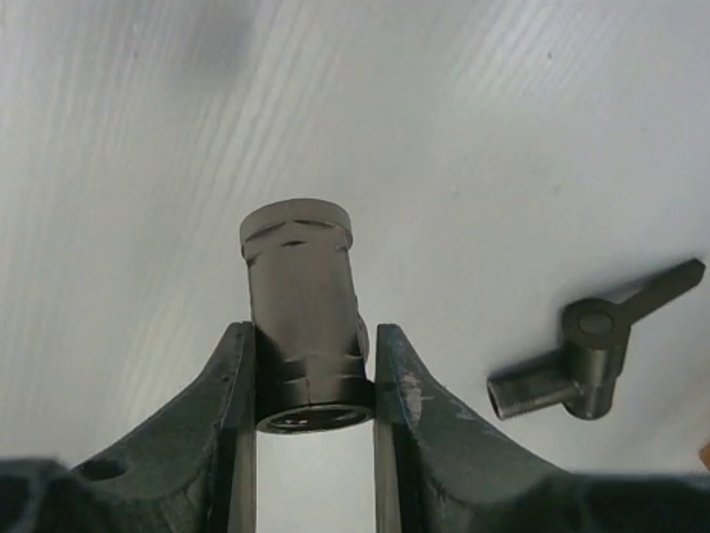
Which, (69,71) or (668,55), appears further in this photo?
(668,55)

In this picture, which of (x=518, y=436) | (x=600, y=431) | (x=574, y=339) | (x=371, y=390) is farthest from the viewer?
(x=600, y=431)

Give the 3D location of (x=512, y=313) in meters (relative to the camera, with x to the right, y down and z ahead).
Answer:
(0.070, 0.021, 0.299)

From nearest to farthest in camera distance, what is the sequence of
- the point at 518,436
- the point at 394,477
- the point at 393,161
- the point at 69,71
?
1. the point at 394,477
2. the point at 69,71
3. the point at 393,161
4. the point at 518,436

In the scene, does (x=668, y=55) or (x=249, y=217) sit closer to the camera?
(x=249, y=217)

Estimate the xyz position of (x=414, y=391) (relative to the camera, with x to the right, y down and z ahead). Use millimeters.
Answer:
(9, 19, 101)

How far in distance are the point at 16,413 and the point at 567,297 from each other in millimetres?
237

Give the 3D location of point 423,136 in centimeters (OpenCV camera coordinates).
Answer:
(2.3, -4.4, 22.2)

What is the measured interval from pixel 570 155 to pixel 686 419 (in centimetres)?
25.6

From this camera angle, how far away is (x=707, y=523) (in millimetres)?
34

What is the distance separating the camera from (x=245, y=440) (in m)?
0.095

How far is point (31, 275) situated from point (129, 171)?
51mm

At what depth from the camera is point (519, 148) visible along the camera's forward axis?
23.8 centimetres

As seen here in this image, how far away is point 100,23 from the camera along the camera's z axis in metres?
0.168

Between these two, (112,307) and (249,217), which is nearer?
(249,217)

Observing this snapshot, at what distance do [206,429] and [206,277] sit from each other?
0.154m

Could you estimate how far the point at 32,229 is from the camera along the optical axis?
202mm

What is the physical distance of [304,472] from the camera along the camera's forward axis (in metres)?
0.338

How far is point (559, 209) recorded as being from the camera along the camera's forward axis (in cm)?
26.4

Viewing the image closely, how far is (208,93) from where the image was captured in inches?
7.45

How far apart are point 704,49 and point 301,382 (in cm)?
19.5

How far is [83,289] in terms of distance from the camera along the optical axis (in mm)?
222

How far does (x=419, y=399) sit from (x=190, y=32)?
0.416 ft
